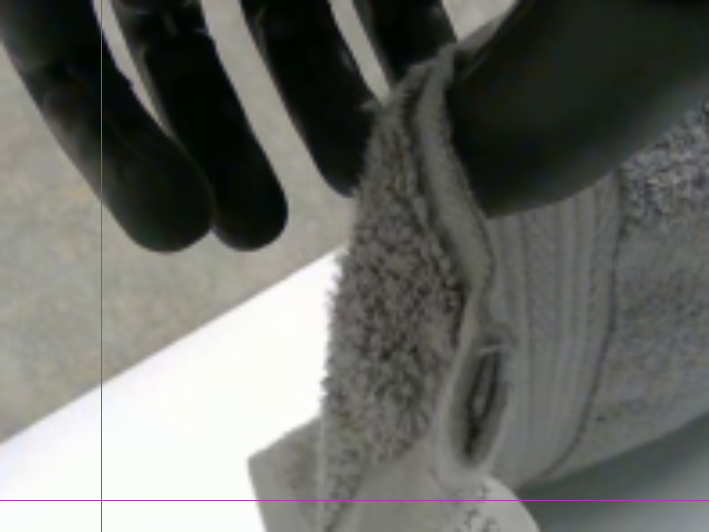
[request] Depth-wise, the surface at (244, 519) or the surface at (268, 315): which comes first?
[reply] Should be the surface at (244, 519).
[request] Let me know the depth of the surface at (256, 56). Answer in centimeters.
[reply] That's 72.5 cm.
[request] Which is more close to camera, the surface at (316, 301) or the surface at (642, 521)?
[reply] Going with the surface at (642, 521).
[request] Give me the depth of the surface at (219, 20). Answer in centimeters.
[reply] I'd say 70.5 cm.
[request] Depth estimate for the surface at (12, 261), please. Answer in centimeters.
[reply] 66.3 cm from the camera.
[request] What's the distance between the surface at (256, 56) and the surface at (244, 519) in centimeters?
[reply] Best guess: 49.9 cm.
